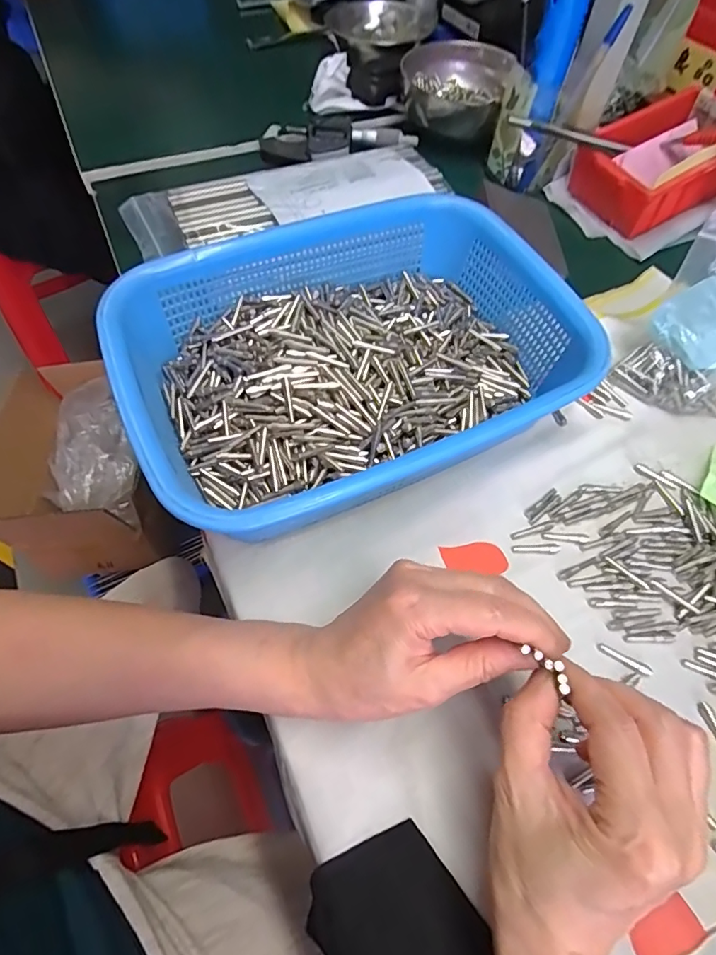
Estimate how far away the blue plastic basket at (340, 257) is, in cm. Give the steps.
Edges: (127, 437), (572, 288)
Actual span ≈ 31.8 cm
Span in the image = √((572 − 127)² + (437 − 288)²) = 469 px
Focal length ≈ 500 px
Distance from the camera = focal length × actual span ÷ span in the image = 500 × 31.8 ÷ 469 = 33.9 cm
